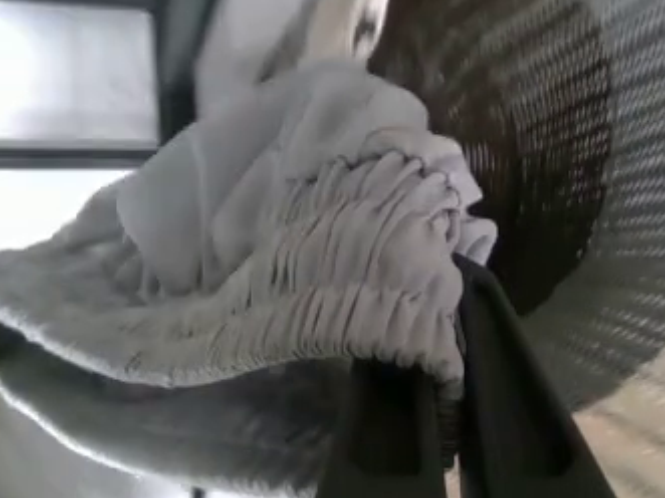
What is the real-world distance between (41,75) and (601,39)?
503 mm

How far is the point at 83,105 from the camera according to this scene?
0.612 metres

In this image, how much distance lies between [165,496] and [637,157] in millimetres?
549

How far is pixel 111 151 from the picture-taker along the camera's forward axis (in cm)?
62.1

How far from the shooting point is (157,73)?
0.630 m

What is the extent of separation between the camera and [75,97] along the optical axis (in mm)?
610

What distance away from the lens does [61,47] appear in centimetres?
60.5

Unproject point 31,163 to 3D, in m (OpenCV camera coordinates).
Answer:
(-0.268, -0.075, 0.603)

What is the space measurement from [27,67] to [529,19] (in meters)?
0.457

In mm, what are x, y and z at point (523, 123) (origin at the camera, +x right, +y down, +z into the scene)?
(196, -128, 661)

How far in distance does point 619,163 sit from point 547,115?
0.337ft

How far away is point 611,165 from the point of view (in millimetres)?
572

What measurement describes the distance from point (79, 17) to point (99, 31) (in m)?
0.020

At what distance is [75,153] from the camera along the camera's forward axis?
0.612m

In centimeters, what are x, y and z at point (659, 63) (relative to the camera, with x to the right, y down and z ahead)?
(27.3, -15.5, 53.1)

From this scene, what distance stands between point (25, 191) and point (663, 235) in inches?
21.47

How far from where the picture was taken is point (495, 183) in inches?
26.94

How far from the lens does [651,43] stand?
0.539 metres
